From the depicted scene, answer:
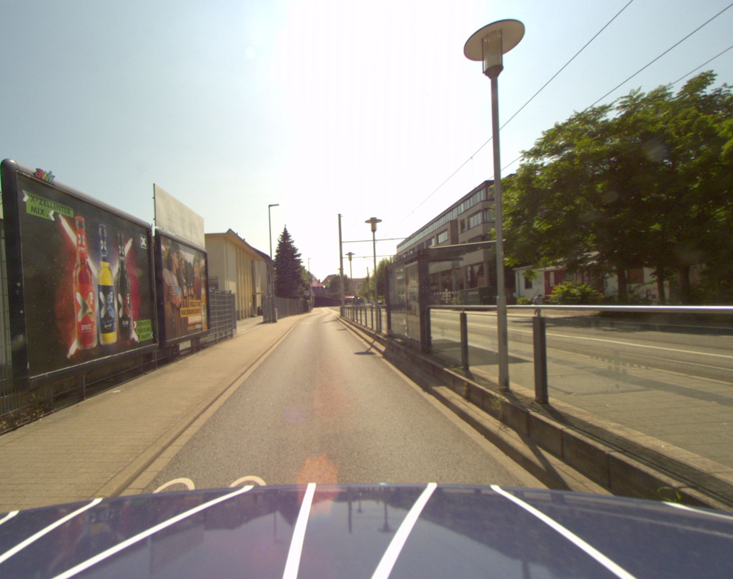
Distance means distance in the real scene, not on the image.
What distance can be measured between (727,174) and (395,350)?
19.1 meters

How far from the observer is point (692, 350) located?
365 inches

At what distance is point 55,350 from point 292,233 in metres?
48.4

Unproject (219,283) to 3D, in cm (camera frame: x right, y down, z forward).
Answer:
(-1214, -47, 2754)

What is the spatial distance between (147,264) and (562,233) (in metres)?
24.5

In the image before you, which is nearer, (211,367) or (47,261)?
(47,261)

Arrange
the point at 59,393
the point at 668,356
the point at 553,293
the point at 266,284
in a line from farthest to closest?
the point at 266,284 > the point at 553,293 > the point at 668,356 > the point at 59,393

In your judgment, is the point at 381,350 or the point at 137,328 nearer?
the point at 137,328

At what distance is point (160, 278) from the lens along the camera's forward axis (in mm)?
7664

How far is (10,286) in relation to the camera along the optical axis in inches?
142

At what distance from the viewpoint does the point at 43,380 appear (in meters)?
4.05

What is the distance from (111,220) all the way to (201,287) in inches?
198

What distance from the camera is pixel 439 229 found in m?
71.2

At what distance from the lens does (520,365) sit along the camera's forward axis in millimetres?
4510

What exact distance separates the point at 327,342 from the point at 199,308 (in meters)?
5.48

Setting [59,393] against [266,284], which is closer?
[59,393]

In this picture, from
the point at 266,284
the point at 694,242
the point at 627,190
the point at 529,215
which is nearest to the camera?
the point at 694,242

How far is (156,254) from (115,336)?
247cm

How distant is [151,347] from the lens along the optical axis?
281 inches

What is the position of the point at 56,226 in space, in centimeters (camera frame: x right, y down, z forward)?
(-446, -91, 453)

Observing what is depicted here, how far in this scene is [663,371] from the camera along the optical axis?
717cm

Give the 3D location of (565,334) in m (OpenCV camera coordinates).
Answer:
(6.47, 1.57, 13.08)

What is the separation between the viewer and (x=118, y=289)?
6.00 metres
